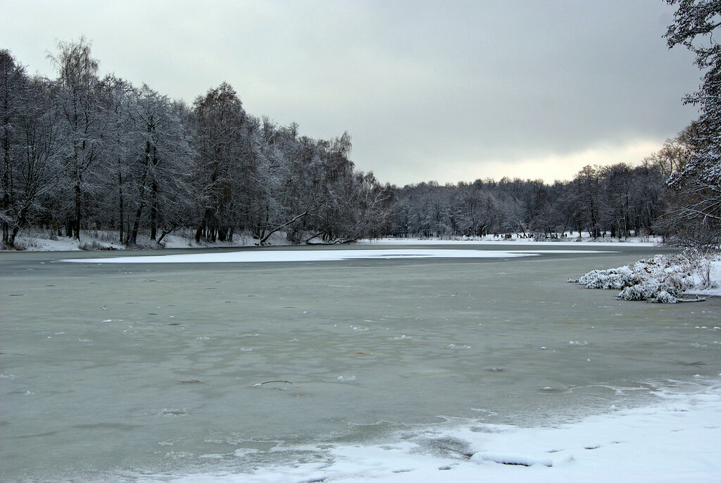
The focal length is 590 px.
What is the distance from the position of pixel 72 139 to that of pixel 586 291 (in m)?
42.2

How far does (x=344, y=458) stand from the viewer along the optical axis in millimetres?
3557

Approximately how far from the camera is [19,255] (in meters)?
33.8

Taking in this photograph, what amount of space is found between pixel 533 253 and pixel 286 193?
107 feet

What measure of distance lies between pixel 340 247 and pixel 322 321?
46891 millimetres

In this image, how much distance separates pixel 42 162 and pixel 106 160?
21.6 feet

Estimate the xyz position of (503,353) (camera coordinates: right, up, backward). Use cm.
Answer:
(171, -134, -698)

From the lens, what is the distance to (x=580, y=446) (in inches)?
147

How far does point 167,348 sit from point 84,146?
147 ft

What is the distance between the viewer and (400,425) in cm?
422

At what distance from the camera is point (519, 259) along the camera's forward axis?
31.9m

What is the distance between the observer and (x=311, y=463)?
136 inches

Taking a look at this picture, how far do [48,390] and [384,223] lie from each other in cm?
6853

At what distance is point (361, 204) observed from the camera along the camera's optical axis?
70562 millimetres

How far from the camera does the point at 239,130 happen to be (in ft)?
184

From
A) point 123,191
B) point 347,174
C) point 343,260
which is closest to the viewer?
point 343,260

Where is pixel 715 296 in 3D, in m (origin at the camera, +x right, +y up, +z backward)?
(8.79, -1.35, -14.51)

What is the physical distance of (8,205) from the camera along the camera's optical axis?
41344 mm

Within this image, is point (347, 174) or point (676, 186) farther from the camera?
point (347, 174)

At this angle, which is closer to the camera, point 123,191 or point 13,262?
point 13,262

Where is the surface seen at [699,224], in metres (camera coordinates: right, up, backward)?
(8.94, 0.45, -15.43)

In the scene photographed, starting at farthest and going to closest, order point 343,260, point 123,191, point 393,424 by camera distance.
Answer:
point 123,191, point 343,260, point 393,424

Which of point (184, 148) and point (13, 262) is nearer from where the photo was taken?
point (13, 262)
